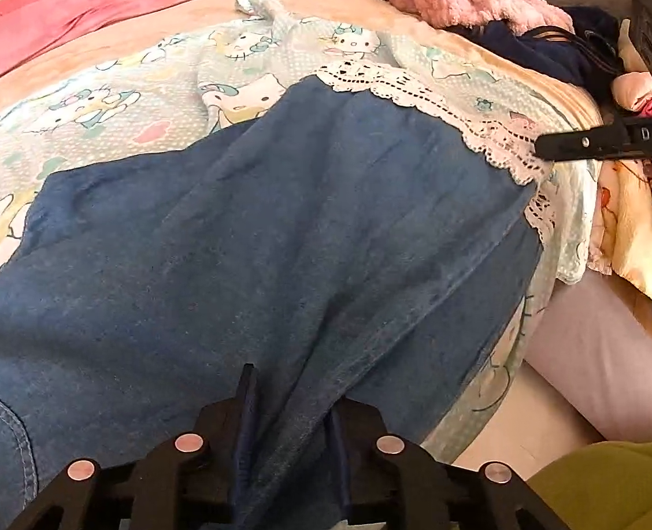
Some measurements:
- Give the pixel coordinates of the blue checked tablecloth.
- Blue checked tablecloth not visible.
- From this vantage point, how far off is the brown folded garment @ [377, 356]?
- Not visible.
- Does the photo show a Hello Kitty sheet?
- Yes.
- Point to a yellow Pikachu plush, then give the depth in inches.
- Not in view.
